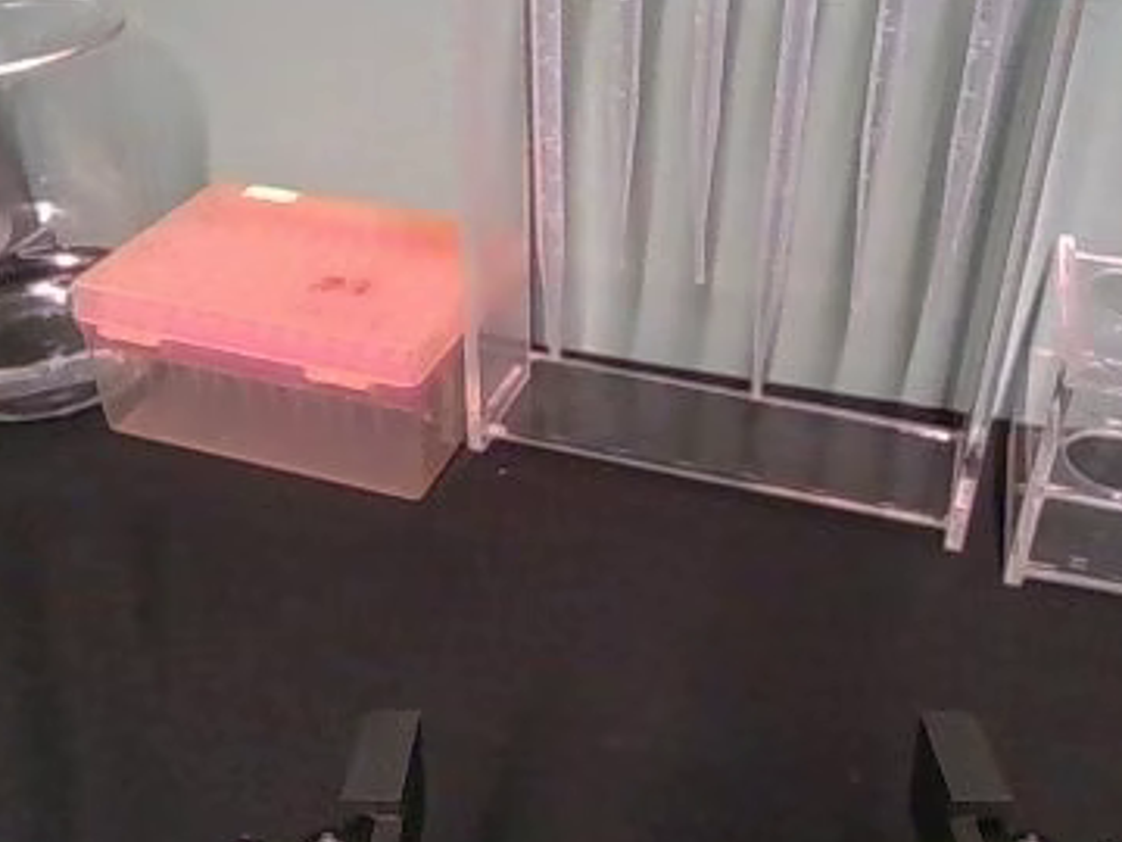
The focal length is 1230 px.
Could you estimate how far the pink tip box at (278, 329) is from the camera in mm? Roughly is fine. Just the number. 353
Jaw opening for the pink tip box at (278, 329) in mm? Roughly is fine. Just the number. 118
